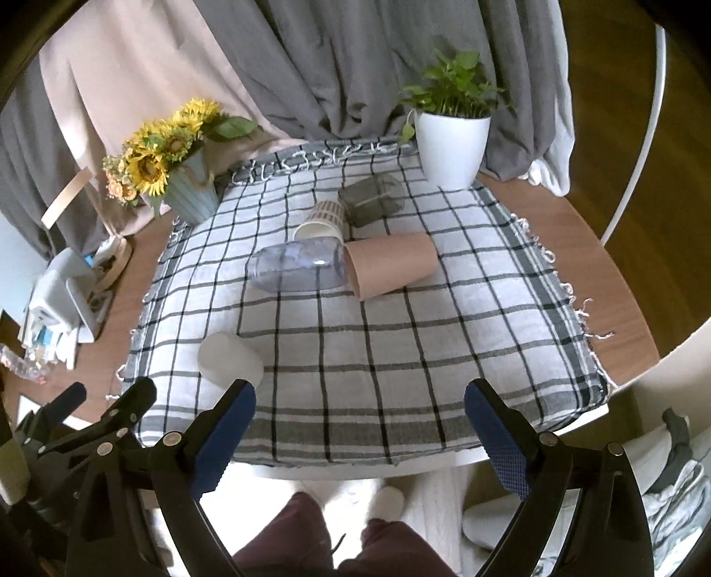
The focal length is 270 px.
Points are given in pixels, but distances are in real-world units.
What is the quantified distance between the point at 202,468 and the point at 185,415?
31.0cm

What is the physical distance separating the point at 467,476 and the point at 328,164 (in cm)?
109.8

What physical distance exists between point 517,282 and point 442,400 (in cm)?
20.0

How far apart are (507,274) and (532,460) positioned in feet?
1.124

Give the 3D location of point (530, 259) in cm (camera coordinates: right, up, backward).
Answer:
(26.1, 6.9, -35.6)

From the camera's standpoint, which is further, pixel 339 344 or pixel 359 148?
pixel 359 148

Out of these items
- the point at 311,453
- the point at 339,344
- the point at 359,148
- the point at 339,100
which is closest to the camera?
the point at 311,453

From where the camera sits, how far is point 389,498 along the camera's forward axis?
0.782 meters

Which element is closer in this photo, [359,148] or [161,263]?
[161,263]

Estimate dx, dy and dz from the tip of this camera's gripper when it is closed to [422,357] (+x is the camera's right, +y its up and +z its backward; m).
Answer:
(0.071, -0.022, -0.173)

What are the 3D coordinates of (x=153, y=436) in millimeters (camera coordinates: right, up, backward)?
(-294, -187, -274)

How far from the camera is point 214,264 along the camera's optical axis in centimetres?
44.0

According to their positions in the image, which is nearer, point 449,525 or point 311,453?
point 311,453

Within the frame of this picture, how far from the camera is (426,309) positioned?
13.23 inches

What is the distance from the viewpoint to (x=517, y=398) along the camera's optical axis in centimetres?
25.5

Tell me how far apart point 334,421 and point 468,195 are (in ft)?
1.444

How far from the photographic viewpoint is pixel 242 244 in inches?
18.03

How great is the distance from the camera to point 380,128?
52.3 cm

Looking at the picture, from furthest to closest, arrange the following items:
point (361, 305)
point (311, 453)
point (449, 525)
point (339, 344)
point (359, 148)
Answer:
point (449, 525), point (359, 148), point (361, 305), point (339, 344), point (311, 453)

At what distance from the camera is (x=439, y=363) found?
0.966ft

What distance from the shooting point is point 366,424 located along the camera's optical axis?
26.8 centimetres

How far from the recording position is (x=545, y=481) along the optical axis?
0.163ft

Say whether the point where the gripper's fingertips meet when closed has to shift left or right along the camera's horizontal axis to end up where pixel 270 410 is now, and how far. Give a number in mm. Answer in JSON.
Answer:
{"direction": "left", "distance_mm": 104}

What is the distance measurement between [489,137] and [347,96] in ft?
1.029

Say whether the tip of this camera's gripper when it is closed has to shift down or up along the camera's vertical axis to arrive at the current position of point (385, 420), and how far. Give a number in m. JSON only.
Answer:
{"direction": "down", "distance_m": 0.084}

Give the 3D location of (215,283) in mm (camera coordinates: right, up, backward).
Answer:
(-241, 36, -412)

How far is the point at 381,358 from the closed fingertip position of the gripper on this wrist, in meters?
0.182
